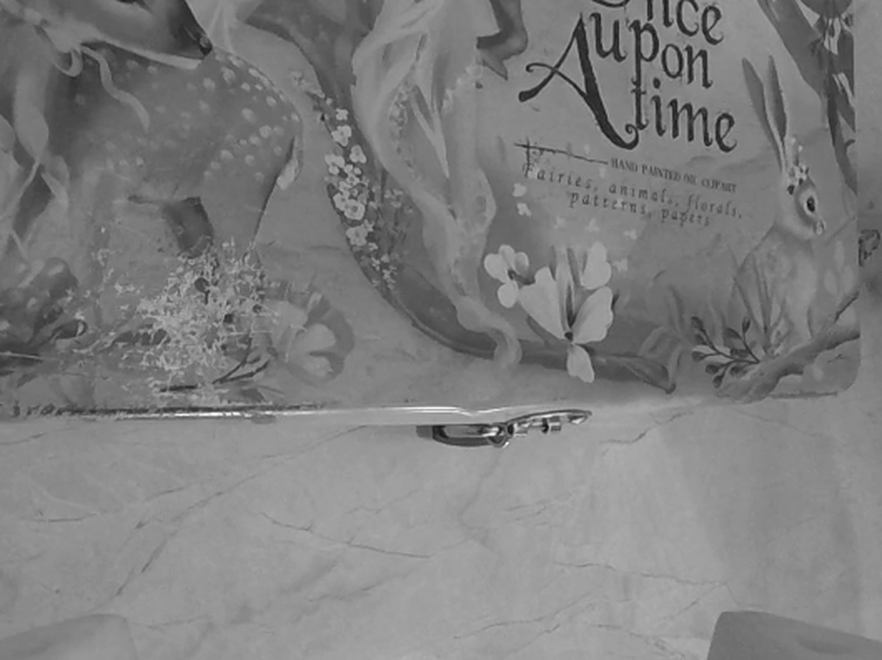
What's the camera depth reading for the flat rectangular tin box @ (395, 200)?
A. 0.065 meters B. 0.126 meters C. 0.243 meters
B
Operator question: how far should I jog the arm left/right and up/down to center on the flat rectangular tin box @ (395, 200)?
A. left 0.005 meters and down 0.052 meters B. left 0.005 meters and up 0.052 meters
B
